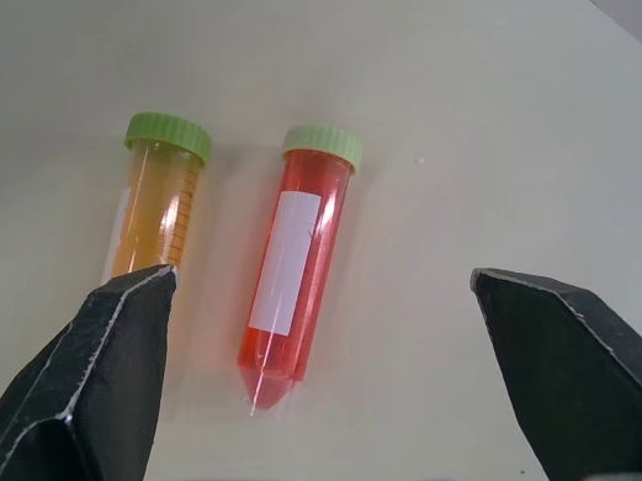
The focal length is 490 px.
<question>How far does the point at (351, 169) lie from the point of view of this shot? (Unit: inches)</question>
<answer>8 in.</answer>
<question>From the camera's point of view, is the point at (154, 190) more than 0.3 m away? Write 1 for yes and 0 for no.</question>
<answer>0</answer>
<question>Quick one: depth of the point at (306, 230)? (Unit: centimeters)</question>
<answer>20 cm.</answer>
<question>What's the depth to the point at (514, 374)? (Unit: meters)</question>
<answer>0.09 m.</answer>
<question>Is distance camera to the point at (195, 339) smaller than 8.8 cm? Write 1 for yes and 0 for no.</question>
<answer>0</answer>
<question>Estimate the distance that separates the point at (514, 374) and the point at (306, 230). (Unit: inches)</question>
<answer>5 in.</answer>
